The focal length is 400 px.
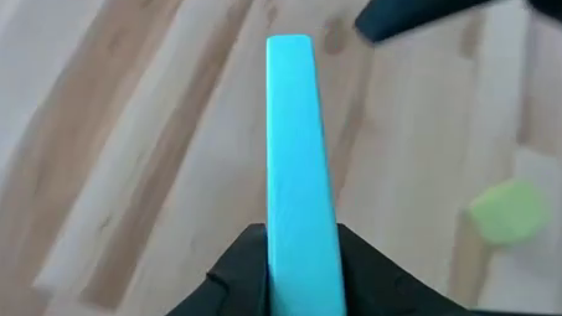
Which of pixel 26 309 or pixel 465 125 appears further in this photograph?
pixel 465 125

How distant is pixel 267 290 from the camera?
2.95 inches

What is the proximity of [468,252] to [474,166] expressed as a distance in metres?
0.064

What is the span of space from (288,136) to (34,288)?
17.3 cm

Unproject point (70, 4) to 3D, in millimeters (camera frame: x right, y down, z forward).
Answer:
(-137, -100, 255)

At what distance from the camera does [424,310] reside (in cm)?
6.3

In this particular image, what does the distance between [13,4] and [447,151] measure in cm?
30.7

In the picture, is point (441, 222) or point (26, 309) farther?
point (441, 222)

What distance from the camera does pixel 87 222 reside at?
21.4 centimetres

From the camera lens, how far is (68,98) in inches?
9.22

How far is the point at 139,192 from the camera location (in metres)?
0.227

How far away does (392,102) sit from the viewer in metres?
0.299

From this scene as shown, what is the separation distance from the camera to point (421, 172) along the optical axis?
28.5cm

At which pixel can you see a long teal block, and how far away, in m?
[292, 161], 0.101 m

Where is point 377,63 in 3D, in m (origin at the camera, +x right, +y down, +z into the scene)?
(0.072, -0.070, 0.307)

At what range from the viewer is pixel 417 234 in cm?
26.8

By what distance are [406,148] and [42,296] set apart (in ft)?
0.797

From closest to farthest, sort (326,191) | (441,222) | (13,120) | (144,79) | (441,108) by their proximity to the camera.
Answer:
(326,191)
(13,120)
(144,79)
(441,222)
(441,108)
